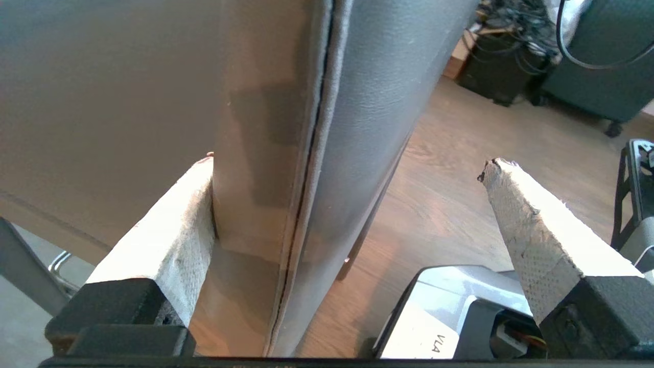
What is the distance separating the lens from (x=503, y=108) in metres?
1.64

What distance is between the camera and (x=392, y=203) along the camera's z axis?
1061 millimetres

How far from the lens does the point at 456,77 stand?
156.4 cm

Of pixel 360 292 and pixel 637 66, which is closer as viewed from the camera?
pixel 360 292

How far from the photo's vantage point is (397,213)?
103.5 centimetres

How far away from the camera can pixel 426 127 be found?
1.40 metres

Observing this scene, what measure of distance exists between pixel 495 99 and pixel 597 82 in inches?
15.61

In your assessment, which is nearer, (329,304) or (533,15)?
(329,304)

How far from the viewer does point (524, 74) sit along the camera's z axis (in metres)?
1.39

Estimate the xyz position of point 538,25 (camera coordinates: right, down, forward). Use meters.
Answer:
(0.834, -0.653, 1.314)

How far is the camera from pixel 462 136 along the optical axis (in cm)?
140.6

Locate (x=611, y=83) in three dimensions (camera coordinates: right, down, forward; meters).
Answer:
(1.190, -0.449, 1.395)

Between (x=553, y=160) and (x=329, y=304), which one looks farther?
(x=553, y=160)

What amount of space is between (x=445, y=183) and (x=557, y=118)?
97.5 cm

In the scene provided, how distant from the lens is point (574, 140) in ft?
5.20

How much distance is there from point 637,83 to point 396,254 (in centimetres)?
131.4

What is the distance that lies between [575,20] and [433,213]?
1021mm

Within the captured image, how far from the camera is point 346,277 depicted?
855 mm

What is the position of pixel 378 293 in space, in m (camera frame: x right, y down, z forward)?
(0.126, 0.263, 0.842)

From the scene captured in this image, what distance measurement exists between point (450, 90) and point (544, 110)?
1.757ft

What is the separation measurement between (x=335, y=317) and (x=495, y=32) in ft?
4.25
